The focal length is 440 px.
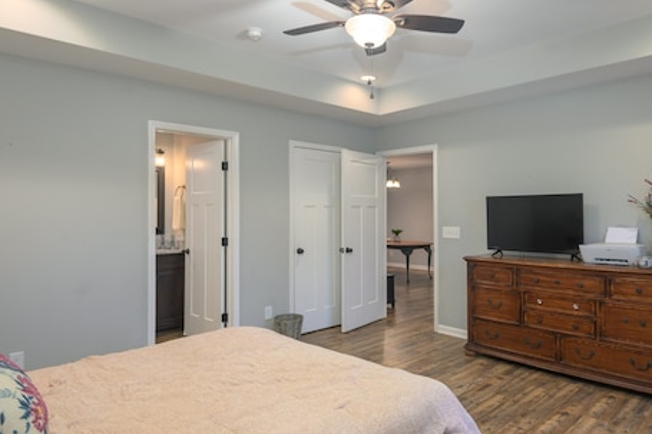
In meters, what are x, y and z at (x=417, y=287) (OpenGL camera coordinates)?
(1.64, -1.26, -7.98)

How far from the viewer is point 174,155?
538 centimetres

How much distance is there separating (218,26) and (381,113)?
7.28 feet

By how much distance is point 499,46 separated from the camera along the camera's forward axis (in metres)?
3.74

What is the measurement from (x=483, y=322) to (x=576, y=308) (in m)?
0.82

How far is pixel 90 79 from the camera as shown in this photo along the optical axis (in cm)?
332

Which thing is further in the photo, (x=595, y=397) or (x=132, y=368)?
(x=595, y=397)

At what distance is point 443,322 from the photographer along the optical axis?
16.4 feet

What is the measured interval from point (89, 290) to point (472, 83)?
3.77 metres

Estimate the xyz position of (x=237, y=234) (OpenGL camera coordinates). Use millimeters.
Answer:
(-866, -164, -4222)

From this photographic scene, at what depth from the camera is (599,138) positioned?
3.93m

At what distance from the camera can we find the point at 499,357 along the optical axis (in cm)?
406

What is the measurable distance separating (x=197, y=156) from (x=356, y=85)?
1.86 m

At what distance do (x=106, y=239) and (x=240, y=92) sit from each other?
1730mm

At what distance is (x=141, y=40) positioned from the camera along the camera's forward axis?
3.12 meters

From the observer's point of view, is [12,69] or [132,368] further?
[12,69]

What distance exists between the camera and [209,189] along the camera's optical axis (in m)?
4.38

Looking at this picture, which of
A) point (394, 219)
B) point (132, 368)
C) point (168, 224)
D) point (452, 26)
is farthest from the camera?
point (394, 219)

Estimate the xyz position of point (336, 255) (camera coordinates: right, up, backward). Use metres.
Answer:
(0.11, -0.45, -5.16)

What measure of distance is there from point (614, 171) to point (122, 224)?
4.16 metres

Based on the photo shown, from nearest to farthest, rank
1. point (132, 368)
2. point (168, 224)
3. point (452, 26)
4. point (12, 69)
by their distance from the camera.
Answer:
point (132, 368) → point (452, 26) → point (12, 69) → point (168, 224)

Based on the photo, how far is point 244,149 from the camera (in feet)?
14.1

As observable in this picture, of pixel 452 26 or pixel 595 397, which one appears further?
pixel 595 397
